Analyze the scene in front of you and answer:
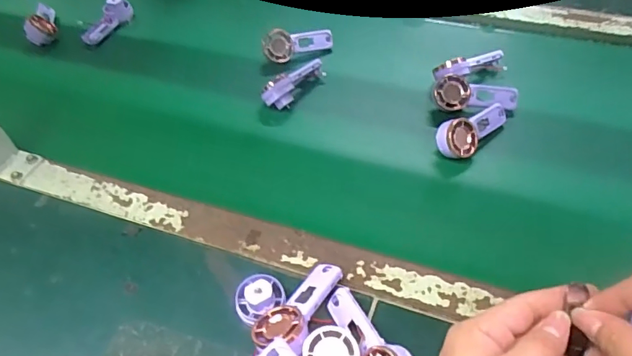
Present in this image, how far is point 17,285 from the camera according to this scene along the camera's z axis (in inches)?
16.98

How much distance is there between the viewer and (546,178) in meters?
0.493

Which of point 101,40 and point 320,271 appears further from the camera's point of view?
point 101,40

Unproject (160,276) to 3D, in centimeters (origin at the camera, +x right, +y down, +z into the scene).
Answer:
(-13.6, 8.6, 42.7)

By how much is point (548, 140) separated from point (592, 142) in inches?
1.93

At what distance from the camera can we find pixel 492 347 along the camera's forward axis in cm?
30.3

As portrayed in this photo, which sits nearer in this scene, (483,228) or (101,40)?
(483,228)

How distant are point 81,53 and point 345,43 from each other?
1.177 ft

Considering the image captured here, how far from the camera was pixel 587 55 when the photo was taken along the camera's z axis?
59.7 centimetres

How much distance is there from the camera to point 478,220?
1.591 feet

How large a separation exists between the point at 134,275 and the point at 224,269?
80 millimetres

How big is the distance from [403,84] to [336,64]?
9.2cm

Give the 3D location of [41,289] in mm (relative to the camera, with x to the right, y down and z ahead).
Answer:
(-241, 98, 428)

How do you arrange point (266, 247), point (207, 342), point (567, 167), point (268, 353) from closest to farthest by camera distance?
point (268, 353)
point (207, 342)
point (266, 247)
point (567, 167)

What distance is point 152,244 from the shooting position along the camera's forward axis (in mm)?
452

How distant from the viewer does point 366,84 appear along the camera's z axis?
0.594m

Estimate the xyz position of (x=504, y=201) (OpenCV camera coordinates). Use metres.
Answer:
(0.186, 0.023, 0.482)

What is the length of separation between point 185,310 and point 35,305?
133 mm

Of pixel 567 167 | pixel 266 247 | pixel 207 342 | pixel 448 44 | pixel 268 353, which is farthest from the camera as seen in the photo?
pixel 448 44

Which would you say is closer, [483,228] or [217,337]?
[217,337]

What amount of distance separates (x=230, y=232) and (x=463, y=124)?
10.07 inches

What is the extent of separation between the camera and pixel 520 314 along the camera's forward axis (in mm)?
319

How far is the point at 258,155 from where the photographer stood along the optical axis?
0.559 metres
